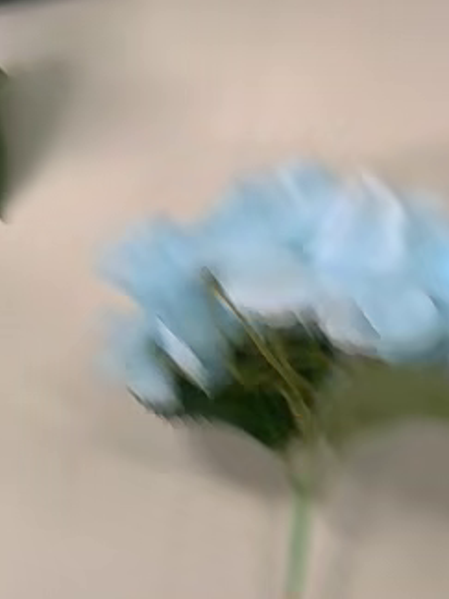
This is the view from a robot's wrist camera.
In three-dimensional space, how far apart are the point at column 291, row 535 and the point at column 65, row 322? 17 cm
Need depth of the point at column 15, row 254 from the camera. 43 cm
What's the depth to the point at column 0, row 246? 44 cm
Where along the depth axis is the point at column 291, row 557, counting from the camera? 30 cm
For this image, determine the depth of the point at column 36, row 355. 39 cm
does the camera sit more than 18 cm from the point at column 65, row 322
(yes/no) Yes
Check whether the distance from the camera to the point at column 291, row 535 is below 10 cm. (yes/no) No
